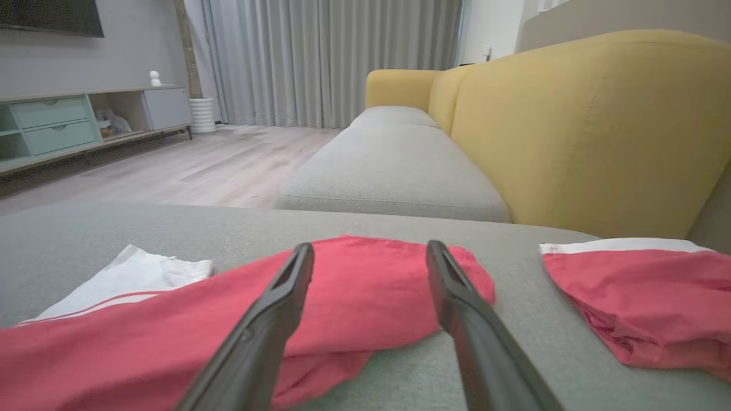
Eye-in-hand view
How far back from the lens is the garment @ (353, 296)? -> 0.20 meters
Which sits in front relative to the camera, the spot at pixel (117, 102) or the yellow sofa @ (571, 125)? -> the yellow sofa @ (571, 125)
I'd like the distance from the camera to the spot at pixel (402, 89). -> 2.54 meters
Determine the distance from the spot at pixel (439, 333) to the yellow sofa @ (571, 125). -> 0.48 meters
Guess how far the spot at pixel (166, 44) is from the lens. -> 2.68 meters
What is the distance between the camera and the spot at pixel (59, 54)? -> 1.80 meters
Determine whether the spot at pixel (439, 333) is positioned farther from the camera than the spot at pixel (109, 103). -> no
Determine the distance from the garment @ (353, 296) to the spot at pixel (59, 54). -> 2.93 meters
